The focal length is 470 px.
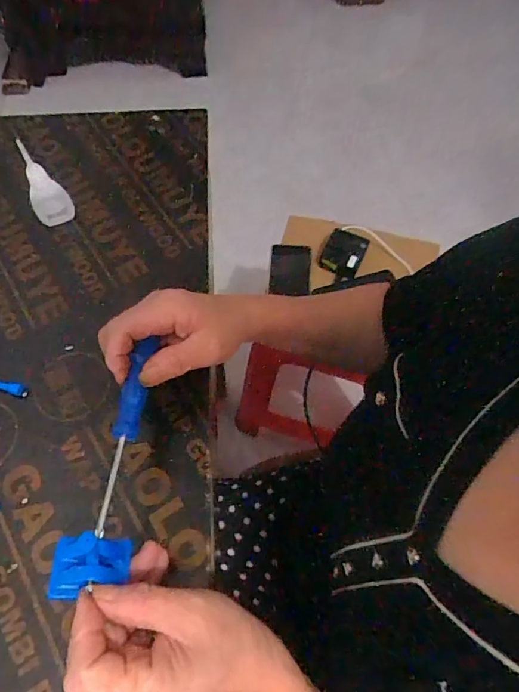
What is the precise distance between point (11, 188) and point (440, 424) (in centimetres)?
51.3

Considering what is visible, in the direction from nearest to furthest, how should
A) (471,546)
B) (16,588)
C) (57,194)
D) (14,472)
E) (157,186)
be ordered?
(471,546) → (16,588) → (14,472) → (57,194) → (157,186)

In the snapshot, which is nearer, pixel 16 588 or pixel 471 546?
pixel 471 546

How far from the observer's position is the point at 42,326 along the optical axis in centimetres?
43.0

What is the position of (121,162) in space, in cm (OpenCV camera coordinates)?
(-15.7, -20.9, 53.2)

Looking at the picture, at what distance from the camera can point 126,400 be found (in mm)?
330

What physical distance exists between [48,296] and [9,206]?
0.418 ft

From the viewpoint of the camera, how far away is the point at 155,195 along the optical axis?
0.506m

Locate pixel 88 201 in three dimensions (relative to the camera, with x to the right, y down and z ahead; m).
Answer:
(-0.184, -0.155, 0.503)

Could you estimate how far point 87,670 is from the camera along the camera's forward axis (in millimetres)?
230

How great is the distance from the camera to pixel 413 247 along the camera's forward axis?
0.873 meters

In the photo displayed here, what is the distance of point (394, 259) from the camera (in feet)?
2.831

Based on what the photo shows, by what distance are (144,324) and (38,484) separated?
6.11 inches

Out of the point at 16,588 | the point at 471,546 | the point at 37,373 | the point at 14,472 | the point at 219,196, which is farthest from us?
the point at 219,196

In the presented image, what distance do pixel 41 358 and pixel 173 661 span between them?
27.5cm

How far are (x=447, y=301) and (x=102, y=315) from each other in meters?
0.332

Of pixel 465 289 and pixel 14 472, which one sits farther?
pixel 465 289

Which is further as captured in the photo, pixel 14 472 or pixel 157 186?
pixel 157 186

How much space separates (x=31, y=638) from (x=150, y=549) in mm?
102

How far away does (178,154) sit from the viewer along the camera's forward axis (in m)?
0.541

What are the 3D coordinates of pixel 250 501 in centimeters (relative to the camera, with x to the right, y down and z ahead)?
(-1.0, 18.8, 56.3)

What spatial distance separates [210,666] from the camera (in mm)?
245

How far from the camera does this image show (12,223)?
485mm
